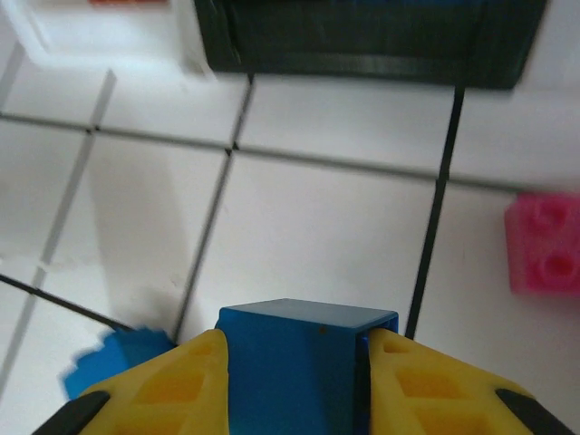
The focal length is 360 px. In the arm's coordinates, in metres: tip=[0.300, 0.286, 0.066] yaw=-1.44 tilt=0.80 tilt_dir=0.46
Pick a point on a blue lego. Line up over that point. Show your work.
Blue lego: at (125, 349)
Spot straight below the gripper: (341, 343)
Offset right in the picture ≈ -0.080 m
Offset up in the picture ≈ -0.001 m
Picture right, in the arm's axes = (cos(yaw), sin(yaw)) = (cos(-1.44), sin(-1.44)) = (0.130, -0.991)
Picture up, in the arm's axes = (-sin(yaw), cos(yaw)) = (0.991, 0.130)
Move = offset right × picture right + offset up × picture up = -0.080 × (0.130, -0.991) + (-0.001) × (0.991, 0.130) = (-0.011, 0.079) m
New position = tip + move = (0.300, 0.286) + (-0.011, 0.079) = (0.289, 0.365) m
Distance to move = √((-0.011)² + 0.079²) = 0.080 m
Lined up before moving (within 0.02 m)? 0.080 ≥ 0.02, so no
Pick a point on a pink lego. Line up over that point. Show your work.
Pink lego: at (542, 221)
Spot straight below the gripper: (341, 343)
Offset right in the picture ≈ 0.071 m
Offset up in the picture ≈ 0.037 m
Picture right, in the arm's axes = (cos(yaw), sin(yaw)) = (cos(-1.44), sin(-1.44)) = (0.130, -0.991)
Picture up, in the arm's axes = (-sin(yaw), cos(yaw)) = (0.991, 0.130)
Move = offset right × picture right + offset up × picture up = 0.071 × (0.130, -0.991) + 0.037 × (0.991, 0.130) = (0.046, -0.066) m
New position = tip + move = (0.300, 0.286) + (0.046, -0.066) = (0.346, 0.220) m
Distance to move = √(0.046² + (-0.066)²) = 0.080 m
Lined up before moving (within 0.02 m)? 0.080 ≥ 0.02, so no
